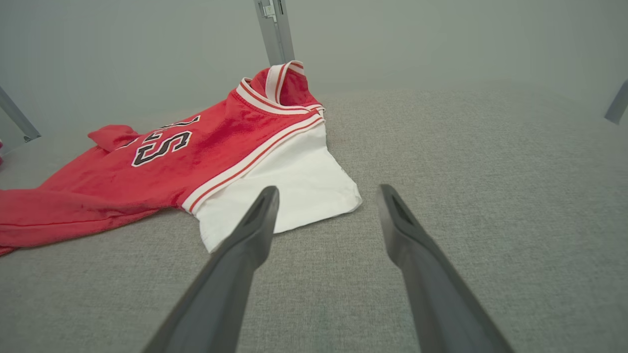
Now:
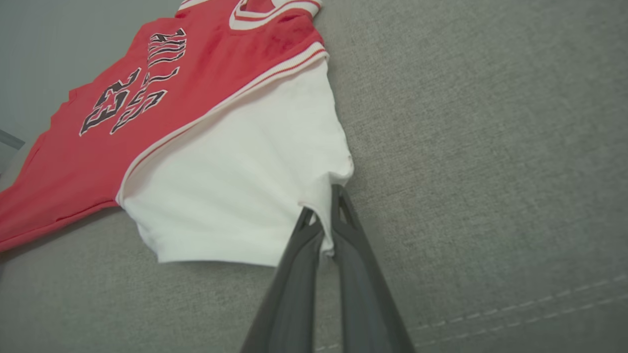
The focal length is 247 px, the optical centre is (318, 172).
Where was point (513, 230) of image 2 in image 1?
out of view
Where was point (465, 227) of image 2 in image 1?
out of view
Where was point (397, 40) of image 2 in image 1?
[484, 246]
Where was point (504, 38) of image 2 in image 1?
[573, 284]
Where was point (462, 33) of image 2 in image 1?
[540, 264]
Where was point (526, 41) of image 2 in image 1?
[590, 294]
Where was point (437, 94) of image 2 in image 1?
[522, 319]
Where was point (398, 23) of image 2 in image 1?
[483, 228]
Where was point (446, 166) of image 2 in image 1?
out of view
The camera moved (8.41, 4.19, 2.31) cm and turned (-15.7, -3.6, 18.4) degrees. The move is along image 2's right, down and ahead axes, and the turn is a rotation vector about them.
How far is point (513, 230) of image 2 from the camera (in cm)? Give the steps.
Match in image 1: out of view, so can't triangulate
Depth by eye: about 8.9 cm
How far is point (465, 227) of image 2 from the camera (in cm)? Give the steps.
Match in image 1: out of view, so can't triangulate
Depth by eye: about 9.4 cm
